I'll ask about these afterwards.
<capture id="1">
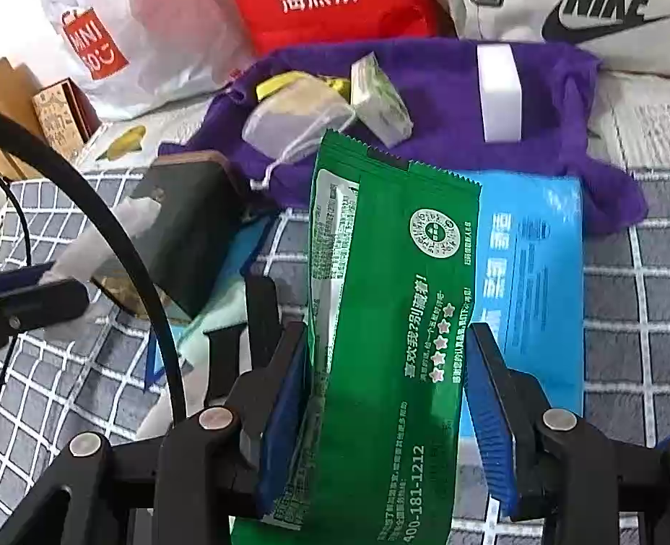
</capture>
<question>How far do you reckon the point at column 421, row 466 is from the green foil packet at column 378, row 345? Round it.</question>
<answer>Straight line: 3 cm.</answer>
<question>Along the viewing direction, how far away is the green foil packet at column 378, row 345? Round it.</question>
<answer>Its depth is about 11 cm.</answer>
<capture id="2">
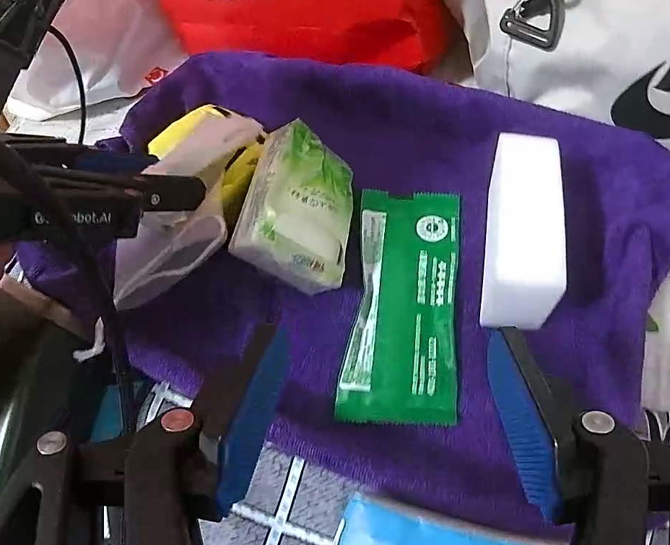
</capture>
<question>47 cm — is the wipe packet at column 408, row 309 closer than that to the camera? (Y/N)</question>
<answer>Y</answer>
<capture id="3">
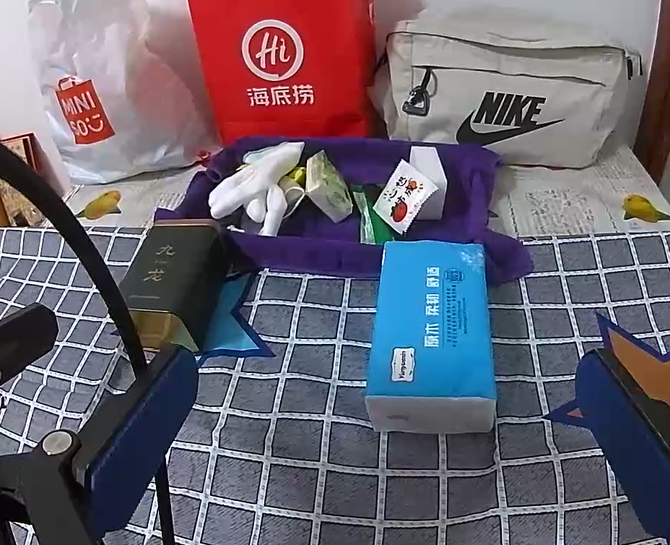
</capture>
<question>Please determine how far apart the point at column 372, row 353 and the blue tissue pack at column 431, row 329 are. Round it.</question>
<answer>Looks like 4 cm.</answer>
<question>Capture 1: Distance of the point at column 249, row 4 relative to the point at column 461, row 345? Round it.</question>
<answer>Estimated: 49 cm.</answer>
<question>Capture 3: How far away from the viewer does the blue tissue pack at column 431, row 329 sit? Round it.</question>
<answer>About 31 cm.</answer>
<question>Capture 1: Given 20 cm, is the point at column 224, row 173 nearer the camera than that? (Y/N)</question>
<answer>N</answer>
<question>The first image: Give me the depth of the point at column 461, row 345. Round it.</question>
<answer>Close to 12 cm.</answer>
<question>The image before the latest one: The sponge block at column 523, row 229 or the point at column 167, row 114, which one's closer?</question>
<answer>It's the sponge block at column 523, row 229.</answer>
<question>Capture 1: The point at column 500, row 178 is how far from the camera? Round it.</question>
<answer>Roughly 24 cm.</answer>
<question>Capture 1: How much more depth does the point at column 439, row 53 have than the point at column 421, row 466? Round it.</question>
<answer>About 29 cm further away.</answer>
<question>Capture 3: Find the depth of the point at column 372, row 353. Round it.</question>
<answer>That's 31 cm.</answer>
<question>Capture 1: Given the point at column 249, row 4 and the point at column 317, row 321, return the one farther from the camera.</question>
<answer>Probably the point at column 249, row 4.</answer>
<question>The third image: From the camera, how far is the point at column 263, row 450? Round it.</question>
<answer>The camera is 32 cm from the point at column 263, row 450.</answer>
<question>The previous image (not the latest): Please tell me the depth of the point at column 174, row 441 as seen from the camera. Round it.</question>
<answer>Depth: 7 cm.</answer>
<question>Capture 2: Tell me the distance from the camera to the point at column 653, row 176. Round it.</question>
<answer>That's 18 cm.</answer>
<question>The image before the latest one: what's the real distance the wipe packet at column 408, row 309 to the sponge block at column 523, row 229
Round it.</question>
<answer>They're about 7 cm apart.</answer>
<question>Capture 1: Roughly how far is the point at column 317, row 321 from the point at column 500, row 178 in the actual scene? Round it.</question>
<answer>I'd say 17 cm.</answer>
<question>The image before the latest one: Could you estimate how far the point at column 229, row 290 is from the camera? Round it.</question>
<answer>Roughly 24 cm from the viewpoint.</answer>
